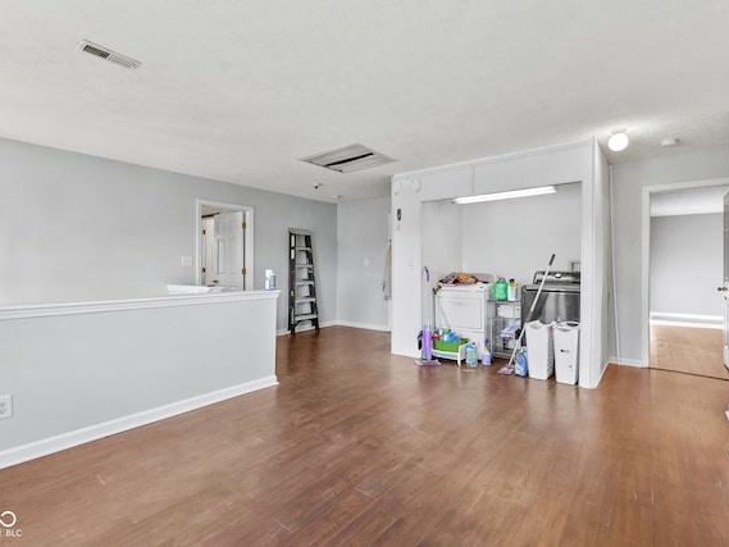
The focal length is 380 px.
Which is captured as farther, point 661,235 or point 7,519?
point 661,235

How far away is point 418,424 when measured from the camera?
2.90m

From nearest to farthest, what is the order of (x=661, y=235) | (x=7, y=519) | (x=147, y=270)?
(x=7, y=519), (x=147, y=270), (x=661, y=235)

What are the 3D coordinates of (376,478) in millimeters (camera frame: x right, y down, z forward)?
(68, 1167, 2169)

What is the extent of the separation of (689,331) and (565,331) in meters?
4.85

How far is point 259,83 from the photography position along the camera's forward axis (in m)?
2.63

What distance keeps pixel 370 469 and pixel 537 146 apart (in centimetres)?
344

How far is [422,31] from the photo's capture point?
6.64ft

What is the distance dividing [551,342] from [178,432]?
12.2 feet

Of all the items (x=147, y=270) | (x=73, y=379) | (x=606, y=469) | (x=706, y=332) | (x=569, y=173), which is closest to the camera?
(x=606, y=469)

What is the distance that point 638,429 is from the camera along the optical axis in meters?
2.77

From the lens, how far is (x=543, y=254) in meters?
5.01

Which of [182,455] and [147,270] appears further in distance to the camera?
[147,270]

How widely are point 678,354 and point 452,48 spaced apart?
530 centimetres

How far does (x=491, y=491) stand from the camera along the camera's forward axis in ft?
6.67

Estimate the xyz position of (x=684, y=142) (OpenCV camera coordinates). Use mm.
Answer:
(3238, -1320, 3777)

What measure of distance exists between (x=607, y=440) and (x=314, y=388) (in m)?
2.46

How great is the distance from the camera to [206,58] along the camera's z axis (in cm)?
231

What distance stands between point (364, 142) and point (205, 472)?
310 centimetres

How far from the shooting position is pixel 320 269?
7.38 meters

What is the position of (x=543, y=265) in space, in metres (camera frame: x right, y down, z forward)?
(2.38, -0.10, 5.01)

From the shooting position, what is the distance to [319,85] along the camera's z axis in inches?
104

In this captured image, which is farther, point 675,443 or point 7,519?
point 675,443
